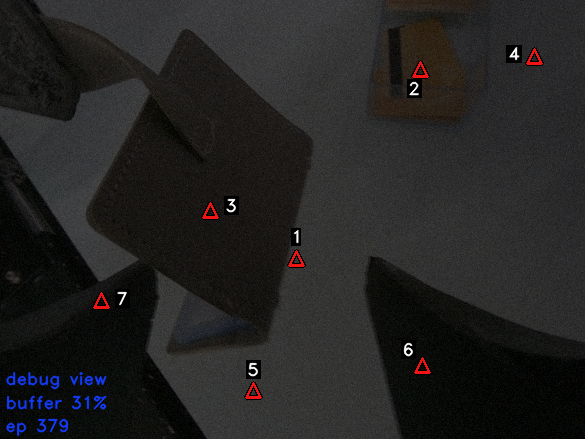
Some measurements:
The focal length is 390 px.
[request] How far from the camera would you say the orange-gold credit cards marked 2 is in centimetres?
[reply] 40.6 centimetres
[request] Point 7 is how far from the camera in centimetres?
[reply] 9.7 centimetres
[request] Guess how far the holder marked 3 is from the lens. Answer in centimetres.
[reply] 12.4 centimetres
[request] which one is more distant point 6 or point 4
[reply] Point 4
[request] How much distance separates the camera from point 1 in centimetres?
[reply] 37.2 centimetres
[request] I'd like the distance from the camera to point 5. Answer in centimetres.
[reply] 34.2 centimetres
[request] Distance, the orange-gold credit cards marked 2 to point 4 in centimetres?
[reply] 11.1 centimetres
